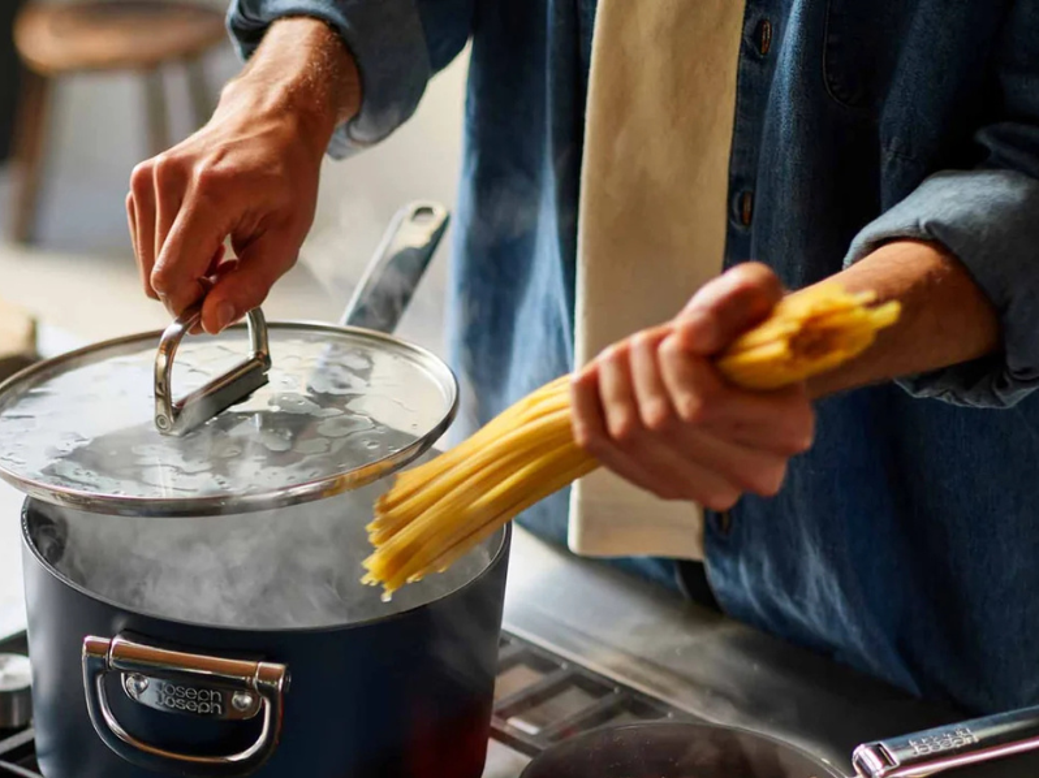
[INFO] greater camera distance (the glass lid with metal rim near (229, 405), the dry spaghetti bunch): the glass lid with metal rim
